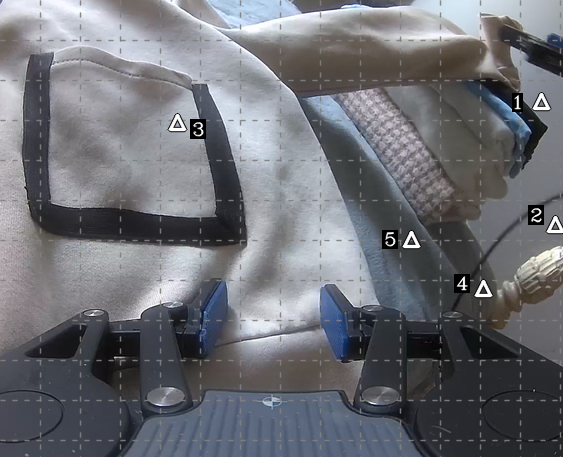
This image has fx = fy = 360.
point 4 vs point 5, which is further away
point 4
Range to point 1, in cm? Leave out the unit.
119.1
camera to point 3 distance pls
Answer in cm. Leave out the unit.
18.5
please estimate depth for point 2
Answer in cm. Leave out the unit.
119.8
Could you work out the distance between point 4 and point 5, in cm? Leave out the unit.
22.6
